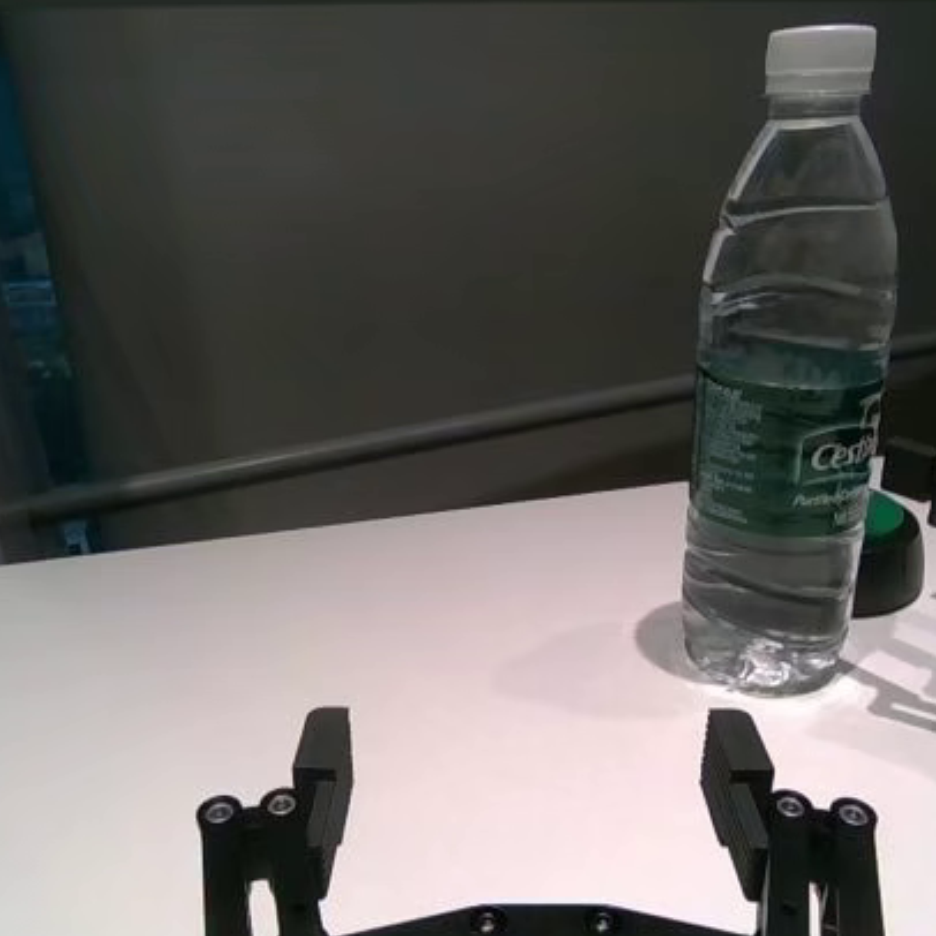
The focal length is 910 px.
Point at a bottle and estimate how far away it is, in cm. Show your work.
Position in the image: (803, 250)
Endpoints: (767, 692), (818, 25)
Size in pixels = sqrt((818 - 767)^2 + (692 - 25)^2) = 669 px
Real size: about 21.5 cm
Distance from the camera = focal length * real size / size in pixels = 910 * 21.5 / 669 = 29.2 cm
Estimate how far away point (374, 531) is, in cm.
49.3
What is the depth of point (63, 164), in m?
0.763
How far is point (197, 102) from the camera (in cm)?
77.3
